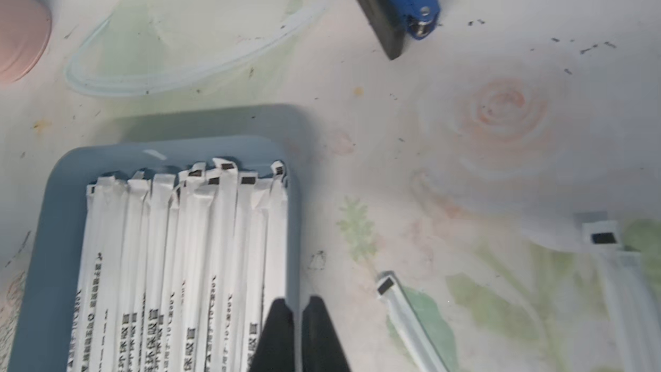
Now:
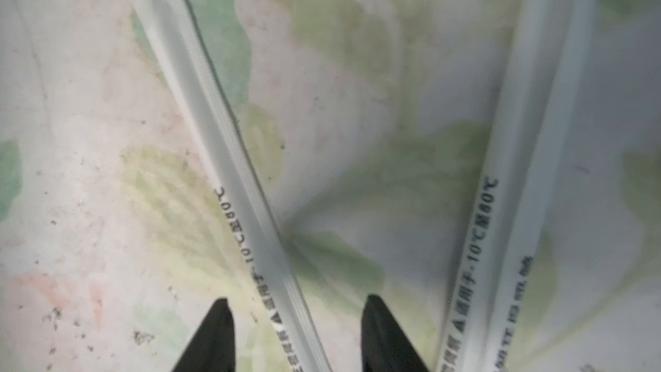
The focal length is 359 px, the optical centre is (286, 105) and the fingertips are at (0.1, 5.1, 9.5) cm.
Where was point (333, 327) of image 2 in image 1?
out of view
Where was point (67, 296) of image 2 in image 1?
out of view
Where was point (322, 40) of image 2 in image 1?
[492, 324]
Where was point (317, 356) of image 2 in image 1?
out of view
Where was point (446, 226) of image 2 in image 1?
out of view
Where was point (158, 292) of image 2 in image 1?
out of view
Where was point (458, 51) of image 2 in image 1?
[576, 321]
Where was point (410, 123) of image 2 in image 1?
out of view
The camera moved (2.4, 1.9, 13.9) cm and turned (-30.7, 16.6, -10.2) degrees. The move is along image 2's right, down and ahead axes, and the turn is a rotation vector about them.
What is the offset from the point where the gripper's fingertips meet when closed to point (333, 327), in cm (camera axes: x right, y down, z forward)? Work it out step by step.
Same point in image 1: out of view, so can't triangulate
Depth by eye ≈ 11.8 cm
Right of the camera ≈ 1.5 cm
Down from the camera ≈ 6.8 cm
Offset = (right, down, depth) - fingertips = (1.5, 6.8, 11.8) - (0.1, 5.1, 9.5) = (1.4, 1.7, 2.3) cm
Between the fingers? no
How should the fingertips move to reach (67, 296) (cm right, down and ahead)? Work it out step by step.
Same point in image 1: out of view, so can't triangulate
Depth by eye ≈ 12.0 cm
Right of the camera ≈ -7.4 cm
Down from the camera ≈ 5.9 cm
Offset = (right, down, depth) - fingertips = (-7.4, 5.9, 12.0) - (0.1, 5.1, 9.5) = (-7.5, 0.8, 2.5) cm
Between the fingers? no
